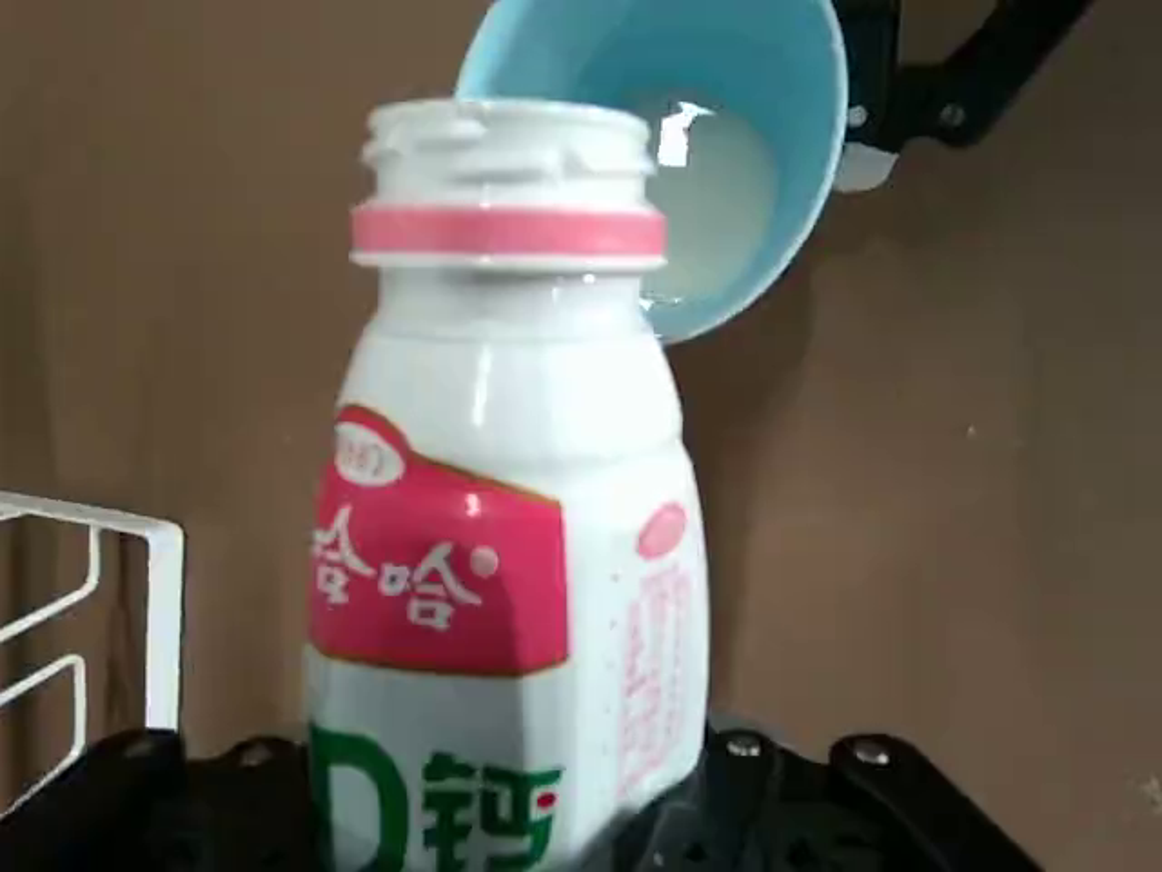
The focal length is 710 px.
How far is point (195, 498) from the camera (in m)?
0.252
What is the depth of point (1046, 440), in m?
0.199
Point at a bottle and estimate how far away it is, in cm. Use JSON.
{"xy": [511, 658], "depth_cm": 7.9}
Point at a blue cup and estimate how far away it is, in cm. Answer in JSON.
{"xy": [736, 82], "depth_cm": 15.8}
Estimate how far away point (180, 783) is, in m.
0.098
